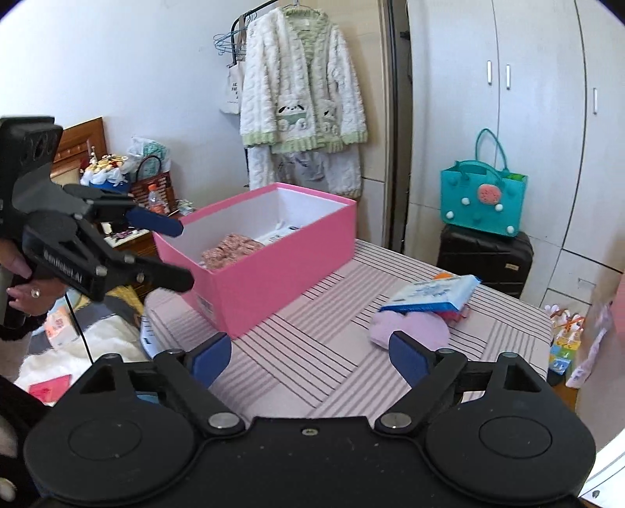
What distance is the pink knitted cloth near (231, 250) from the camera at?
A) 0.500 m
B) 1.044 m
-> A
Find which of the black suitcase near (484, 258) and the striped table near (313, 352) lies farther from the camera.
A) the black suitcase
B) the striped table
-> A
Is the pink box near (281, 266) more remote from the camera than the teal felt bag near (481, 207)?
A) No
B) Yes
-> A
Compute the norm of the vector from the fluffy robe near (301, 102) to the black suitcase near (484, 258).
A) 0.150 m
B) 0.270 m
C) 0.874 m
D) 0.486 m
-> C
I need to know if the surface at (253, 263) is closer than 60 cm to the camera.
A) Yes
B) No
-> A
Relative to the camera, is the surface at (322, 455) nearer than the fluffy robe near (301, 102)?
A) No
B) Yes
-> B
